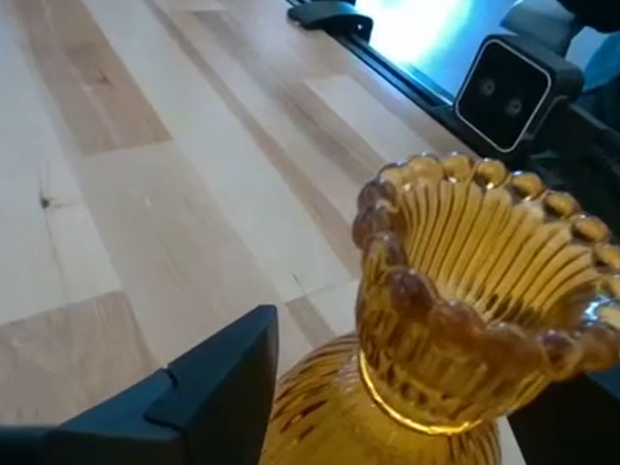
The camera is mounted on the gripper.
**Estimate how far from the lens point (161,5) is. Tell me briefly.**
The depth of point (161,5) is 350 mm.

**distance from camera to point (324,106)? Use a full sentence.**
The distance from the camera to point (324,106) comes out to 282 mm.

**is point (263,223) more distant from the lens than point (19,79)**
No

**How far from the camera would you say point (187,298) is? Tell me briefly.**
The camera is separated from point (187,298) by 170 mm.

